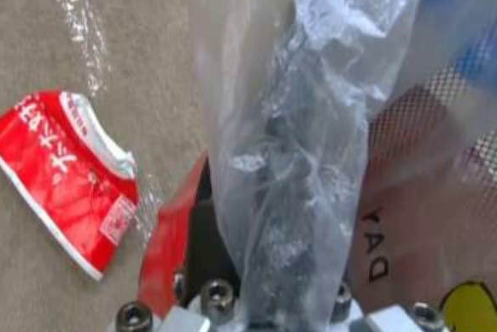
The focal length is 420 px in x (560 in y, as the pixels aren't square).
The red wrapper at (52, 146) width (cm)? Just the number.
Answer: 10.0
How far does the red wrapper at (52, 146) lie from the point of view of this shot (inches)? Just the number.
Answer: 17.1
